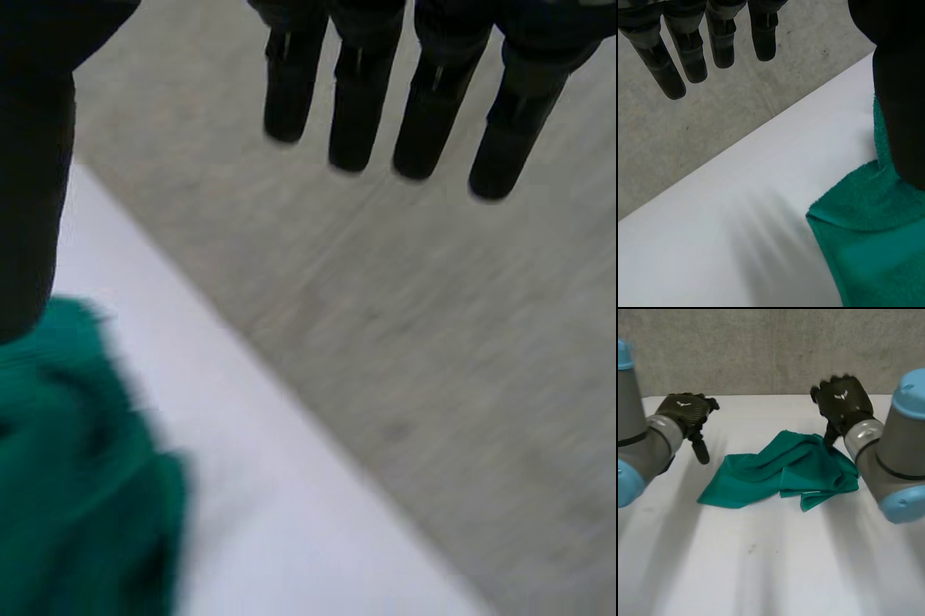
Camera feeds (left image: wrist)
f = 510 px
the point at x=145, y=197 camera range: 0.72 m
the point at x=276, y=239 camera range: 0.65 m
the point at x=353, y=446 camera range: 0.62 m
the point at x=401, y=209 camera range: 0.60 m
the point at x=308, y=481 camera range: 0.48 m
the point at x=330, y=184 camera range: 0.63 m
